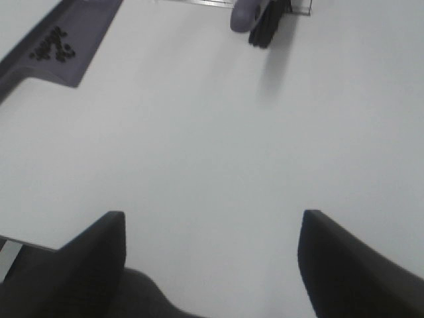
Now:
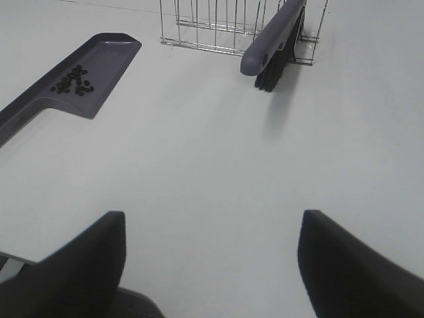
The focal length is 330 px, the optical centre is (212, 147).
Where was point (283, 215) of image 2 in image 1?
[280, 183]
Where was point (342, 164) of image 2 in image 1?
[342, 125]
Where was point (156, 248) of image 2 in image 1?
[151, 223]
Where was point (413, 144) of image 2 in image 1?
[416, 100]
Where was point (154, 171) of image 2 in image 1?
[145, 142]
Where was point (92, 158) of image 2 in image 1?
[79, 131]
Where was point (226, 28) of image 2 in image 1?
out of view
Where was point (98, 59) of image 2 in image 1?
[77, 18]
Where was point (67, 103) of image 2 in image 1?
[48, 71]
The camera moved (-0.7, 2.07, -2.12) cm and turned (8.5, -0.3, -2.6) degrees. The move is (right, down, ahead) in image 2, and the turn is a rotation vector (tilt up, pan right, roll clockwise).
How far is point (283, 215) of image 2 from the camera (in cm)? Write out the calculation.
Match in image 1: (280, 183)
Lens distortion: small
With the camera's turn undone = (280, 183) rotated by (-8.5, 0.3, 2.6) degrees = (281, 237)
Disparity in y = 237 − 215 = 22 px
Pixels from centre = 237 − 147 = 90 px
Depth = (focal length × move down − pixels from centre × move ahead) ÷ disparity = (330 × 2.07 − 90 × (-2.12)) ÷ 22 = (683.1 − (-190.8)) ÷ 22 = 873.9 ÷ 22 = 39.7 cm
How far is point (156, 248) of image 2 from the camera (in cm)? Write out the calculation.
Match in image 1: (151, 223)
Lens distortion: small
With the camera's turn undone = (151, 223) rotated by (-8.5, 0.3, 2.6) degrees = (145, 274)
Disparity in y = 274 − 248 = 26 px
Pixels from centre = 274 − 147 = 127 px
Depth = (focal length × move down − pixels from centre × move ahead) ÷ disparity = (330 × 2.07 − 127 × (-2.12)) ÷ 26 = (683.1 − (-269.24)) ÷ 26 = 952.34 ÷ 26 = 36.6 cm
